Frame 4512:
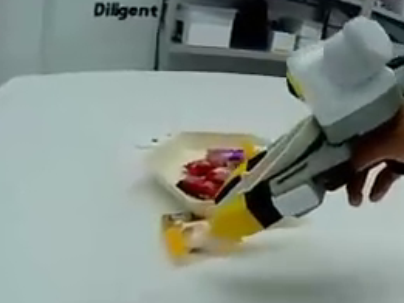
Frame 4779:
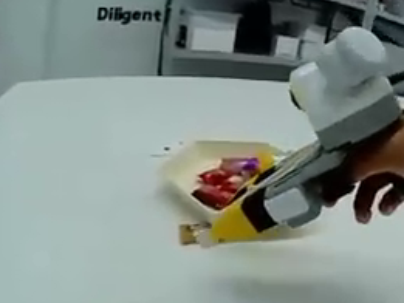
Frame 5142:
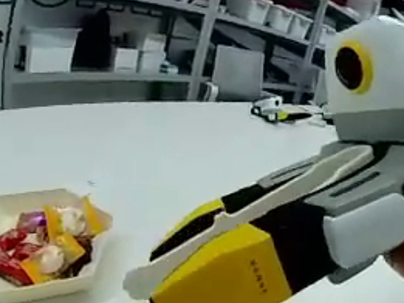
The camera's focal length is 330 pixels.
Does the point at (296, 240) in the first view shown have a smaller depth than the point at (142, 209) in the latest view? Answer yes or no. yes
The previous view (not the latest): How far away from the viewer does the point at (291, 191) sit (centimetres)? 22.8 cm
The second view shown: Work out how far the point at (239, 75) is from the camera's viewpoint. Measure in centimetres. 279.8 cm
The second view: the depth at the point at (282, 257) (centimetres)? 32.8 cm
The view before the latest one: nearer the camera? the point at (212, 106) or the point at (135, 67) the point at (212, 106)
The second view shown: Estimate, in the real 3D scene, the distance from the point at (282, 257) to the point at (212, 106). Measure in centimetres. 55.2 cm
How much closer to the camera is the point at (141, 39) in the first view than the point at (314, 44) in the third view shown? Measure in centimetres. 95.4 cm
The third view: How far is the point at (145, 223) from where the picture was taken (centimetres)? 46.9 cm
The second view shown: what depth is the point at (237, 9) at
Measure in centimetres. 261.9 cm
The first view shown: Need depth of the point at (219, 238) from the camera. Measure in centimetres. 27.7 cm
